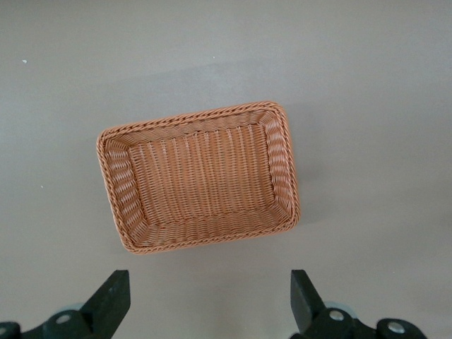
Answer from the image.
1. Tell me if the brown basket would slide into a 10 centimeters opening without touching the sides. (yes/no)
No.
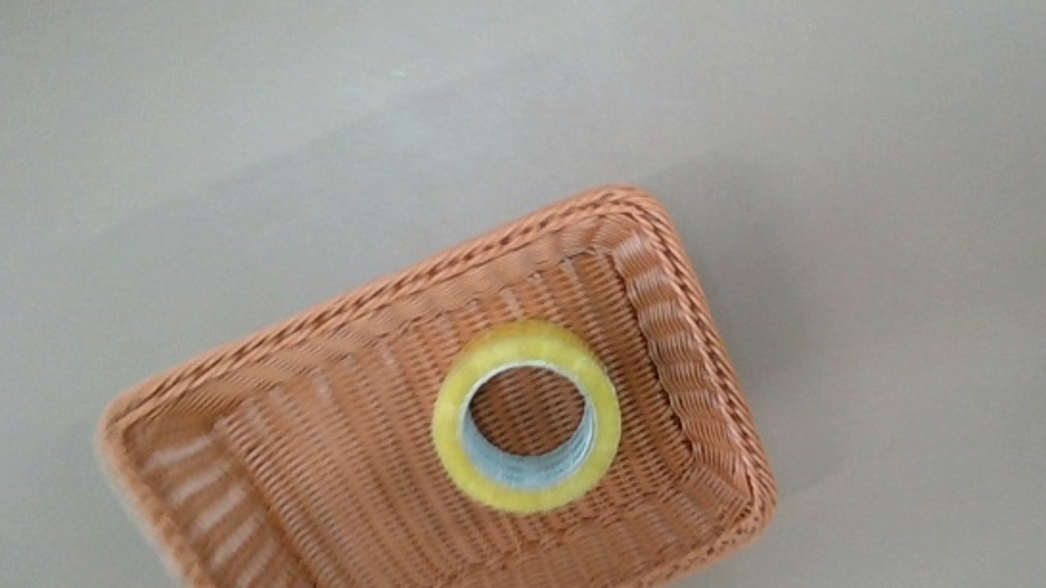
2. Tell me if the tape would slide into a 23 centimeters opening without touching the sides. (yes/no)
Yes.
